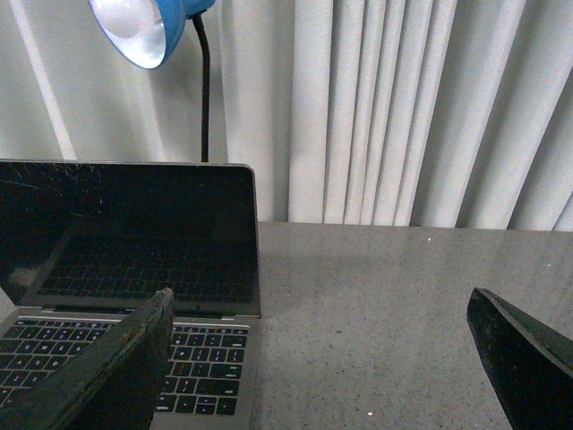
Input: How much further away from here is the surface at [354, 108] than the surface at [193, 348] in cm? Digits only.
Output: 12.4
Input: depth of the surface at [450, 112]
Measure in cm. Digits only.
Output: 53.9
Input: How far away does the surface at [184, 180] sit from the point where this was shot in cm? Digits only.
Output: 30.1
